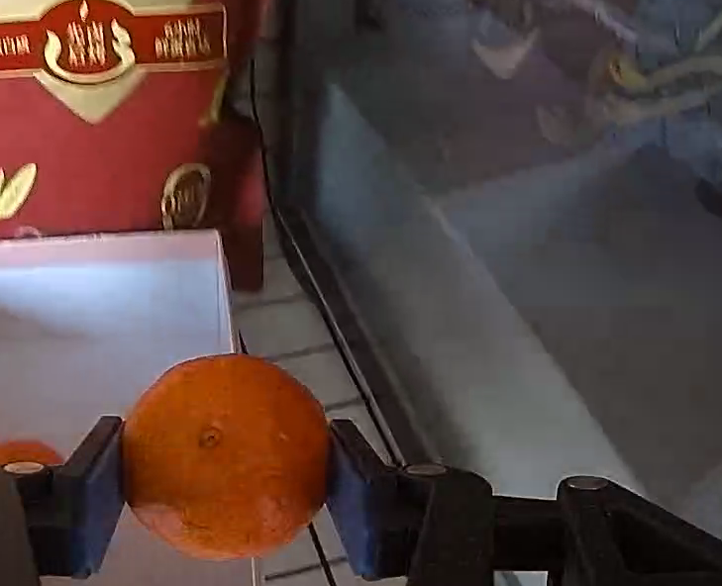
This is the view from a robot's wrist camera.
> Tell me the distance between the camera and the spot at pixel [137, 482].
Around 12 centimetres.
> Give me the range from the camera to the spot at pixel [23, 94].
Around 28 centimetres.
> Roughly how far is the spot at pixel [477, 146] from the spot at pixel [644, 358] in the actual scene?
Around 12 centimetres.
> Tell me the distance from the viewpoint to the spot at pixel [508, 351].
Around 23 centimetres.
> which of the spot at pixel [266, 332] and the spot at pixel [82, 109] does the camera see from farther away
The spot at pixel [266, 332].
